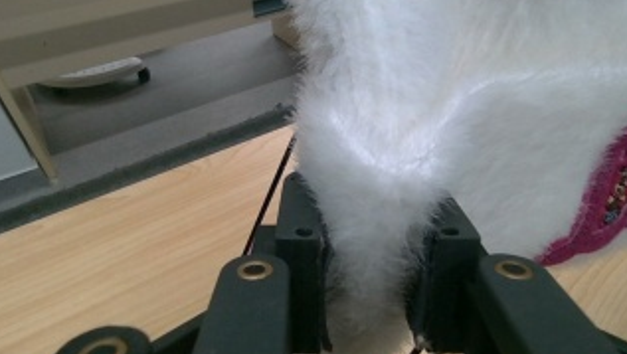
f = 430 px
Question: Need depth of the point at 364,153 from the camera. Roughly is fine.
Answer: Estimated at 0.09 meters.

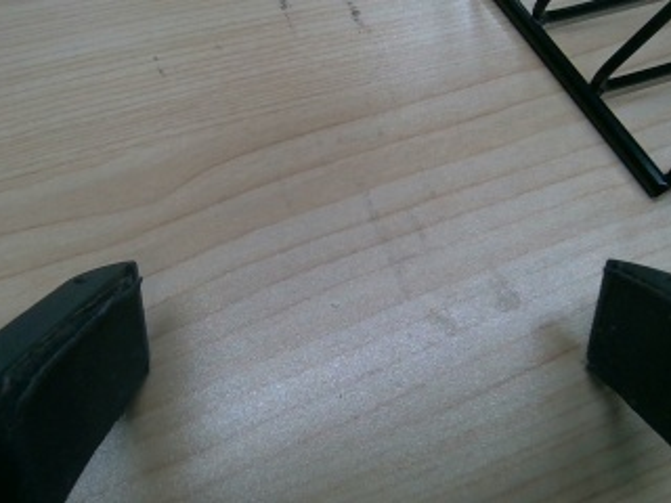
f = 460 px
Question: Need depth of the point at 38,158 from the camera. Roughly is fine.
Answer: Estimated at 0.12 meters.

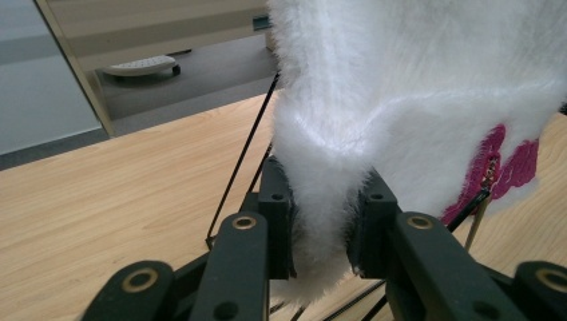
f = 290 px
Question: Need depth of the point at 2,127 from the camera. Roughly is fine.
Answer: Estimated at 1.11 meters.

